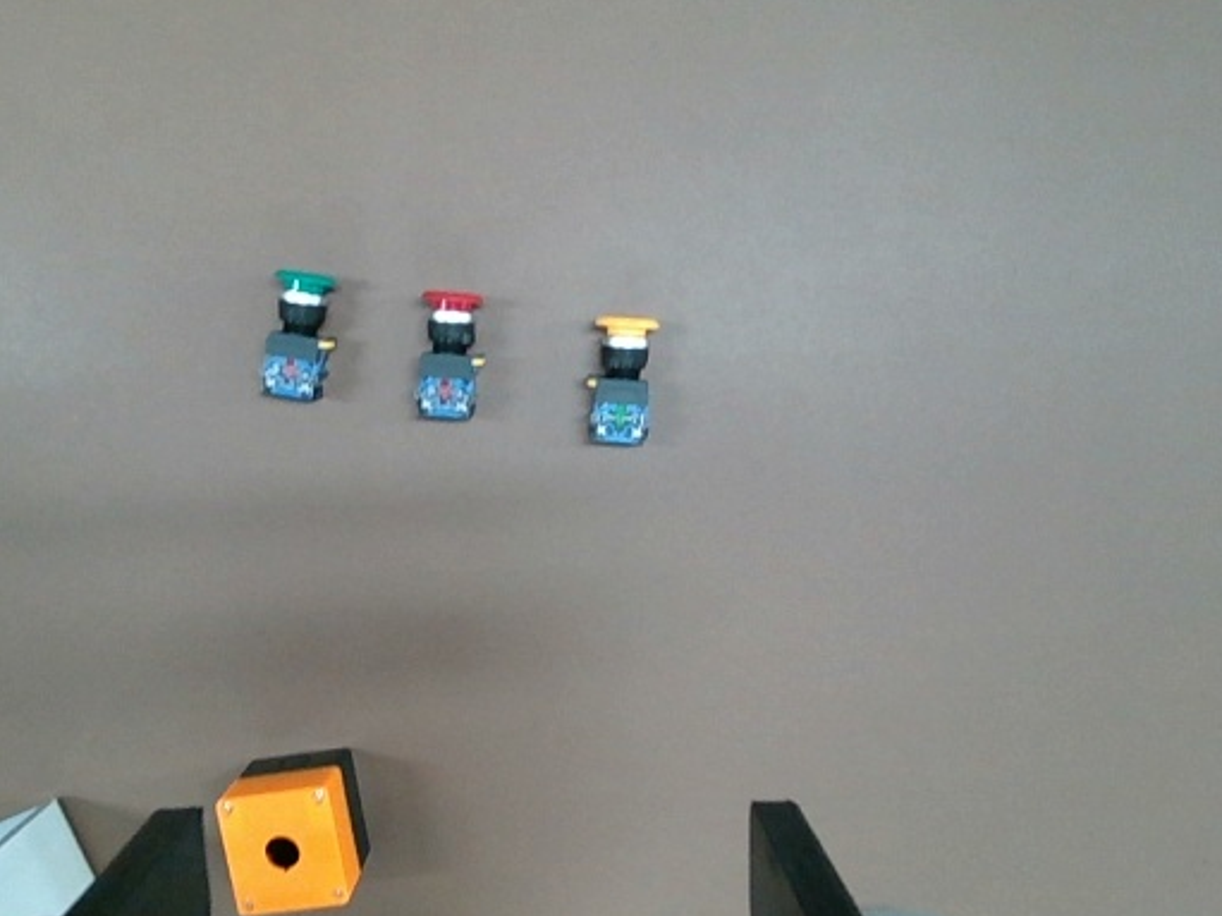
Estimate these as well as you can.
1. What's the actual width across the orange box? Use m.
Around 0.085 m, I'd say.
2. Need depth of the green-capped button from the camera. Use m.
Maybe 0.566 m.
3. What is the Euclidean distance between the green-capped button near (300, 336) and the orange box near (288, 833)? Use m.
I'd say 0.305 m.
